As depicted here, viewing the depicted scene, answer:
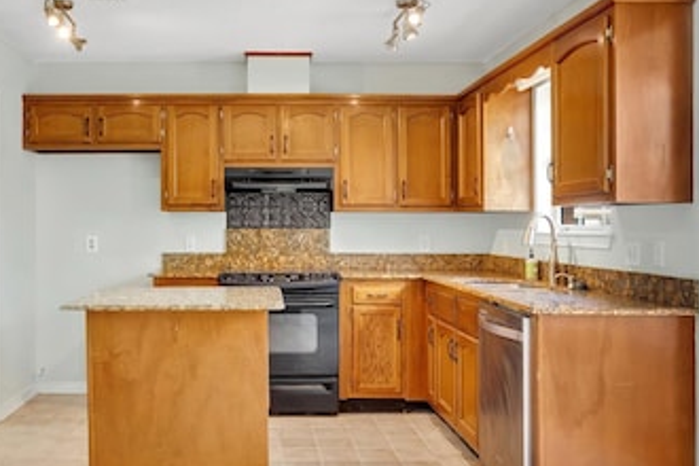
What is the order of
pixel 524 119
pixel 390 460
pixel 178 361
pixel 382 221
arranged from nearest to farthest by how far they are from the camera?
pixel 178 361 → pixel 390 460 → pixel 524 119 → pixel 382 221

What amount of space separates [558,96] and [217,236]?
2.77 meters

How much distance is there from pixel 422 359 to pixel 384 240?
1.03m

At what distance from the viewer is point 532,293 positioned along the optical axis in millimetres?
3379

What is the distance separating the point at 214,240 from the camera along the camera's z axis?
16.6 ft

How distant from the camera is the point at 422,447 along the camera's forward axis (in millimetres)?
3912

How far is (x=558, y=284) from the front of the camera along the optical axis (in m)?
3.79

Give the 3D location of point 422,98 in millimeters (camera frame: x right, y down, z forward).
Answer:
(511, -965, 4929)

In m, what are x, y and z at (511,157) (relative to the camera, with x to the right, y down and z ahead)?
(1.00, -0.47, 4.35)

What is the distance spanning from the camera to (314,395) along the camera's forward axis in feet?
14.8

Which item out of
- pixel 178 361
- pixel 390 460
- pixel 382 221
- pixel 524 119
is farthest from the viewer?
pixel 382 221

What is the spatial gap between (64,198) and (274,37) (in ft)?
6.54

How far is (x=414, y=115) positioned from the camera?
4958mm

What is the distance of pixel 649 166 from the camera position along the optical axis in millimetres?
2751

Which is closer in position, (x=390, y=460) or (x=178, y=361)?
(x=178, y=361)

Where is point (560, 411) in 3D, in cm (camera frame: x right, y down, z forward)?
(83, 71, 275)

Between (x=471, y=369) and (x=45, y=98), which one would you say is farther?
(x=45, y=98)

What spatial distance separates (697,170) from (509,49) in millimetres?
2283

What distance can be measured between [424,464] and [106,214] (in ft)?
9.60

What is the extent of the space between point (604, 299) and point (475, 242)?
2.19 metres

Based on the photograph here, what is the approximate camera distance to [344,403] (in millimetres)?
4661

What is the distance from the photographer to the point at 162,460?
2.89 meters
